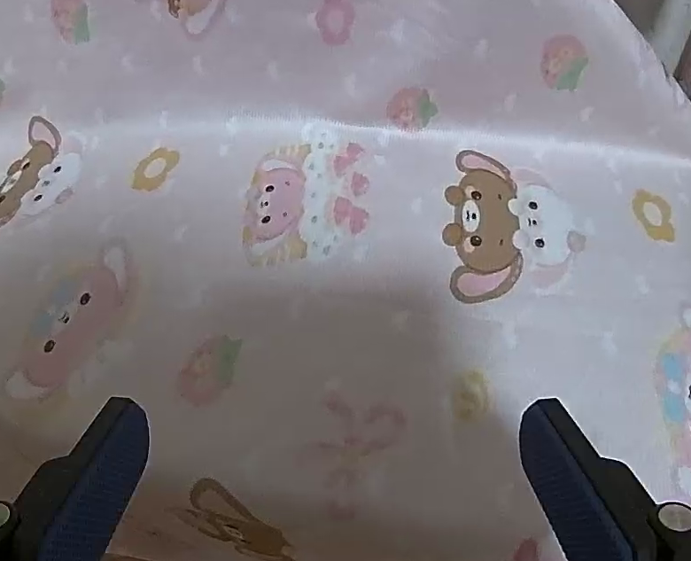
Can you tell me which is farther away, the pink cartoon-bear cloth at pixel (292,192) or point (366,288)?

The pink cartoon-bear cloth at pixel (292,192)

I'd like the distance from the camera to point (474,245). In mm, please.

Approx. 237 mm

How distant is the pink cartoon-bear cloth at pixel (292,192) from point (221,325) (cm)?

Approx. 8.1 cm

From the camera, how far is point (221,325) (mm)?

Approx. 214 mm

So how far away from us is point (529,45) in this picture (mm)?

Approx. 229 mm

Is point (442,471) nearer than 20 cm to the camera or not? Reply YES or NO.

YES

